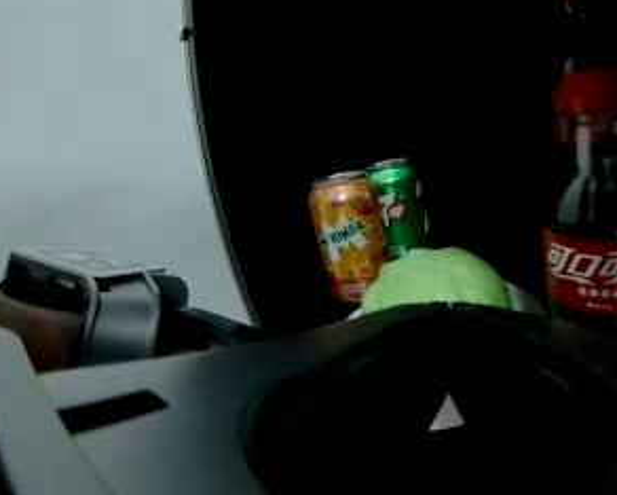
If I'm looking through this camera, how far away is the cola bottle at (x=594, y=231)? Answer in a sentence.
It's roughly 3.3 inches from the lens.
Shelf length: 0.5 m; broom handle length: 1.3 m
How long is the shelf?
The shelf is 0.5 m long.
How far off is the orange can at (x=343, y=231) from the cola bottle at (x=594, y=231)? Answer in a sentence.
That's roughly 8.2 inches.
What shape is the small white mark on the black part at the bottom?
It is a triangle.
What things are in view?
Two cans, a bottle, a pale green object, gripper parts
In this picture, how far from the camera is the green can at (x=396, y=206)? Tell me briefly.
Estimated at 12.1 inches.
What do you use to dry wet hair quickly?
A hair dryer
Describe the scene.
Two drink cans stand behind a rounded pale green object, with a red-labelled bottle of dark drink on the right. The background is mostly black, with a pale grey surface on the left. Dark and grey parts of a gripper fill the bottom of the view.
